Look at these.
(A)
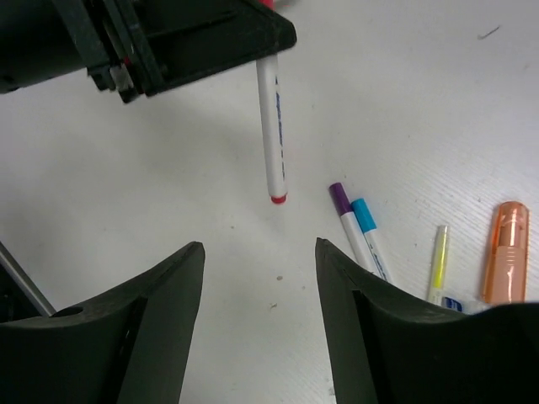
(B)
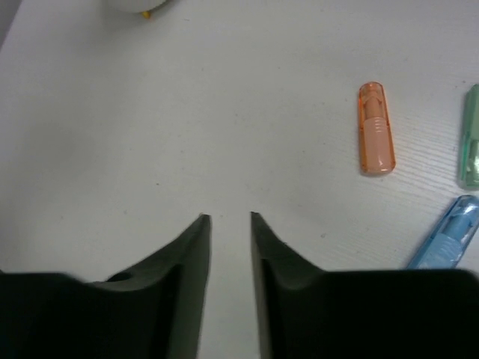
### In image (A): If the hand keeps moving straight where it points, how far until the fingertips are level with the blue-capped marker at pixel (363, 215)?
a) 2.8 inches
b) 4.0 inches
b

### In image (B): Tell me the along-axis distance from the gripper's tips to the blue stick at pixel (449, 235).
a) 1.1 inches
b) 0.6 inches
a

